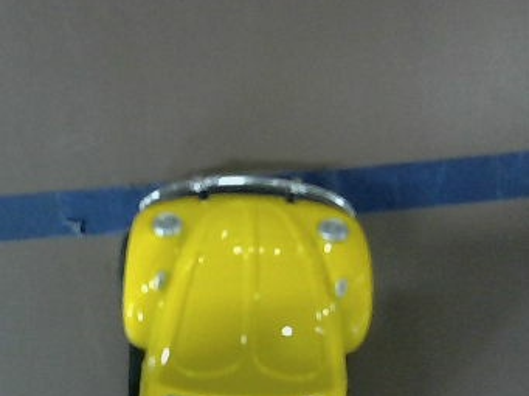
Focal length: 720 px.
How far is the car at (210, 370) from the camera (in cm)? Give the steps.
Real span ~ 4.1 cm
Opposite edges: (138, 370), (346, 370)
Apparent span = 346 - 138 = 208 px
Depth = focal length * real span / apparent span = 720 * 4.1 / 208 = 14.2 cm
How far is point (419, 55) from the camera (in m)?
0.156
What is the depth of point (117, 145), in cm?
16.0
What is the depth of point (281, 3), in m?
0.154
